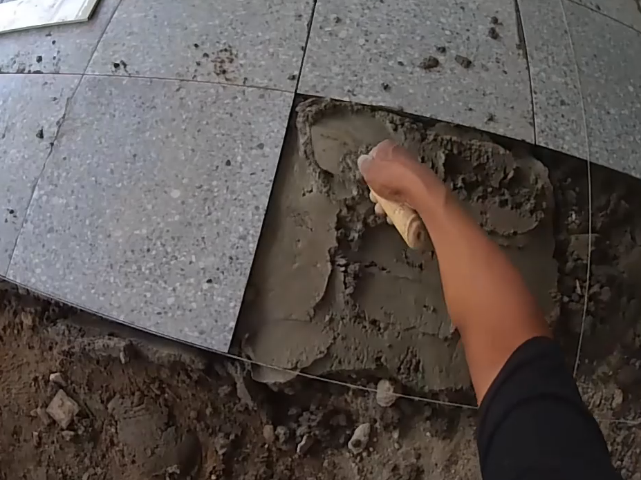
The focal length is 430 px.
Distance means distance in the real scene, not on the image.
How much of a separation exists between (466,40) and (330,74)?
26.5 centimetres

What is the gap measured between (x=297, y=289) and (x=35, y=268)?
41.2 centimetres

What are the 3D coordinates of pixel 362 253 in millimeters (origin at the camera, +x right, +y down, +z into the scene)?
(58, 18, 586)

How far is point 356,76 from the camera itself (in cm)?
64.3

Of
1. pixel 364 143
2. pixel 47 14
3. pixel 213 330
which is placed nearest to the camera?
pixel 213 330

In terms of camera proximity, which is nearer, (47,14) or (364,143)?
(364,143)

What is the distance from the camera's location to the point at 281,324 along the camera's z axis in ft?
1.839

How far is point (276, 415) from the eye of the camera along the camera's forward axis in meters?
0.573

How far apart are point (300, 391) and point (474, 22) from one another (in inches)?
27.32

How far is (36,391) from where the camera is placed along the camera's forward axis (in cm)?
58.7

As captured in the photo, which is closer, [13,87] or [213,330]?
[213,330]

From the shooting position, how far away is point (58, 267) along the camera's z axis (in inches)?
22.01

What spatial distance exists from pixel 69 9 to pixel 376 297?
2.636ft

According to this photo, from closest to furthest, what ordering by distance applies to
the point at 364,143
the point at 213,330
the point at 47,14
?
the point at 213,330
the point at 364,143
the point at 47,14

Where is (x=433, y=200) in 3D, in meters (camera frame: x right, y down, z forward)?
(0.113, -0.037, 0.409)

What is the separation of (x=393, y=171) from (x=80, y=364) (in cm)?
56.1

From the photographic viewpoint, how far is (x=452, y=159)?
2.017 feet

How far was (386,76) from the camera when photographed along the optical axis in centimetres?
64.4

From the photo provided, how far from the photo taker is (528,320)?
32.5cm

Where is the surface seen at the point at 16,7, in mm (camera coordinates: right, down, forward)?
(-683, -560, 701)

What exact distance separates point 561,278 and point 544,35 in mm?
453

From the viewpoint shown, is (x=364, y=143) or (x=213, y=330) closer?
(x=213, y=330)

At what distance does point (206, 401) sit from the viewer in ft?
1.917
